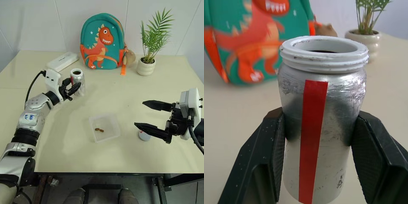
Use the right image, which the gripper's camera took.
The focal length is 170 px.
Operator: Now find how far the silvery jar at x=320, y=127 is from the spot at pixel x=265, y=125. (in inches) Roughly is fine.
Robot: The spot at pixel x=265, y=125 and the silvery jar at x=320, y=127 are 1 in apart.
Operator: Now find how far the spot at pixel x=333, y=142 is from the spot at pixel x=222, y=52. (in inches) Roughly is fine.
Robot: The spot at pixel x=222, y=52 and the spot at pixel x=333, y=142 are 13 in apart.
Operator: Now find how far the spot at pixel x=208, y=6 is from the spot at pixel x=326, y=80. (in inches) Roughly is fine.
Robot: The spot at pixel x=326, y=80 and the spot at pixel x=208, y=6 are 14 in apart.
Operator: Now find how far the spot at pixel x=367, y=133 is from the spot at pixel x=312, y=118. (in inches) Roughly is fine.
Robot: The spot at pixel x=312, y=118 and the spot at pixel x=367, y=133 are 1 in apart.
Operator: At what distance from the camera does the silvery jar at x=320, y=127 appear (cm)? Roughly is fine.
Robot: The z-distance from the camera to the silvery jar at x=320, y=127 is 7 cm.
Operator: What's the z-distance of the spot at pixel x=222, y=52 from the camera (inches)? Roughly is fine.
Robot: From the lens, the spot at pixel x=222, y=52 is about 13 in away.
